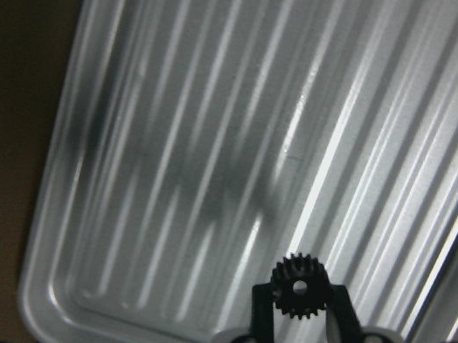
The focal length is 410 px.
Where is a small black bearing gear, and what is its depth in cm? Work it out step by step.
Position in the image: (301, 286)
Edges: (296, 256), (306, 316)
Size in pixels = √((306 - 296)² + (316 - 256)²) = 61 px
Physical size ≈ 2.2 cm
Depth = focal length · physical size / size in pixels = 410 · 2.2 / 61 = 14.8 cm
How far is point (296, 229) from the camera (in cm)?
19.0
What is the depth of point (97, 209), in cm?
18.7
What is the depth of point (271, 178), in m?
0.18
